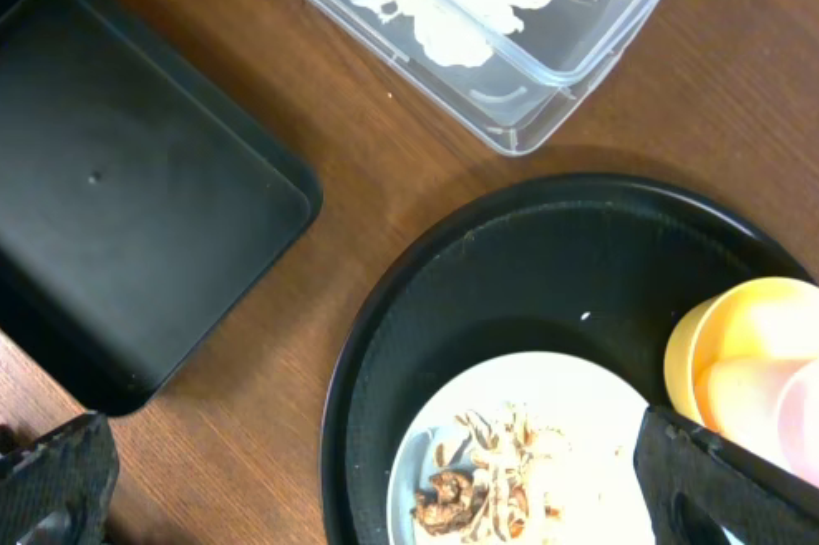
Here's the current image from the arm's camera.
Given the round black tray @ (569, 264) and the yellow bowl @ (775, 318), the object more distant from the gripper's fingertips is the yellow bowl.
The gripper backs away from the plate @ (569, 393) by moving to the left.
For the plate @ (569, 393) versus the round black tray @ (569, 264) in the camera frame, the vertical direction is down.
